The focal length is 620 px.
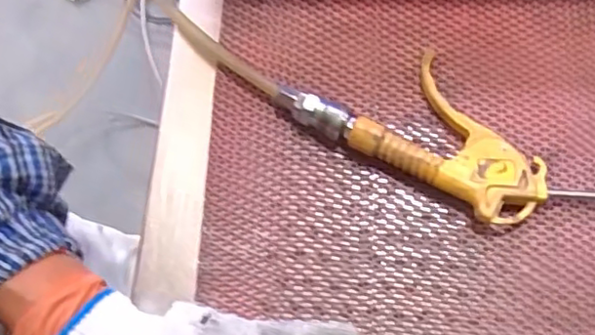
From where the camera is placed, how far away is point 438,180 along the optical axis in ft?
1.25

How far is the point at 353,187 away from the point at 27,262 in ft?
0.63

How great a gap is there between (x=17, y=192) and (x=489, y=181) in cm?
26.6

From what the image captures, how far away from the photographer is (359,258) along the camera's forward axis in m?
0.39

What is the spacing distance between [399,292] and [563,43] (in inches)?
8.24

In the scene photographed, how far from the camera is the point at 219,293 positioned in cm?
38.5

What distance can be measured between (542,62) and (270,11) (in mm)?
191

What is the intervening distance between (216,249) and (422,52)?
192 millimetres

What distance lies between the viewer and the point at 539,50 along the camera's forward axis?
42.4cm

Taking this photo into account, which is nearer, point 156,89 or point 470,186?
point 470,186

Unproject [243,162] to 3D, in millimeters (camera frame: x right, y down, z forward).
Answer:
(-34, -3, 411)

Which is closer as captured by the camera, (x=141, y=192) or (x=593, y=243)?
(x=593, y=243)

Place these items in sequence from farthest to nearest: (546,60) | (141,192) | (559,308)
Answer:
(141,192)
(546,60)
(559,308)

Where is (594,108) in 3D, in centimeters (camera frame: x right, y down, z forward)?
(20.2, -4.0, 40.8)

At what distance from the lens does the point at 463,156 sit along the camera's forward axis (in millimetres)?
380

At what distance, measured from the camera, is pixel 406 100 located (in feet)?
1.36

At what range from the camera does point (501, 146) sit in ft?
1.24

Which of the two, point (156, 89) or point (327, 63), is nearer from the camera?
point (327, 63)

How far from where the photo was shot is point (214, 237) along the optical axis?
1.300 feet

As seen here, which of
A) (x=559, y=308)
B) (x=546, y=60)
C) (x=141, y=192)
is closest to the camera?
(x=559, y=308)

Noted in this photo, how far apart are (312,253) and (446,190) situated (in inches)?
3.63

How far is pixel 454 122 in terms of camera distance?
397mm

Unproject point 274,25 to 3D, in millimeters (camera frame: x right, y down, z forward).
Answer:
(-14, -96, 437)
